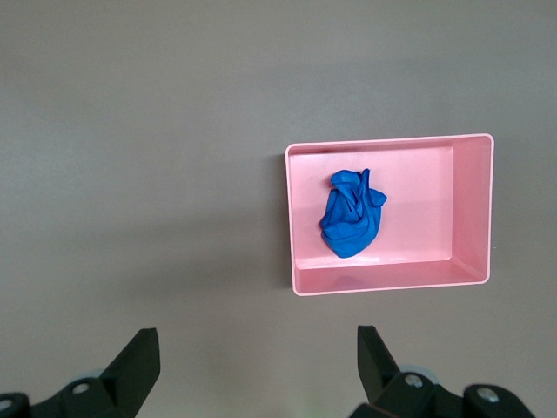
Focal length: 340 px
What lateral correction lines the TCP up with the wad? 138 millimetres right
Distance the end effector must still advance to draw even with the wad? 419 millimetres
